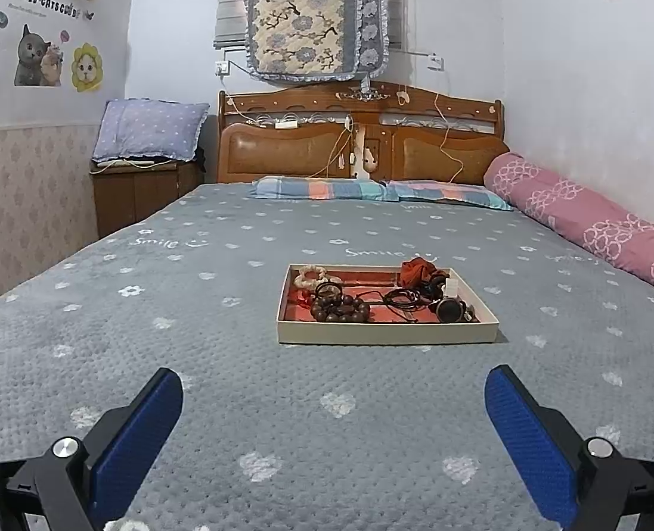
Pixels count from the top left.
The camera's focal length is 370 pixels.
**How do the grey blanket at (272, 425) and the point at (167, 486) compare, which is closer to the camera?**
point at (167, 486)

**how far away is the wooden nightstand at (141, 193) from the camera in this shot
Report lengths in cm. No need to be exact. Number only.**
186

**How far does the shallow beige tray at (386, 333) sit from the wooden headboard at (362, 139), in cm? No need to be exact. Number only.**
176

**Pick the nearer of the point at (315, 336) and the wooden headboard at (362, 139).**
point at (315, 336)

**The point at (430, 146) or the shallow beige tray at (386, 333), farther from camera?**
point at (430, 146)

**How far away does the point at (587, 231) sit from the point where this was shot, in cm? No need to be exact. Number only.**
106

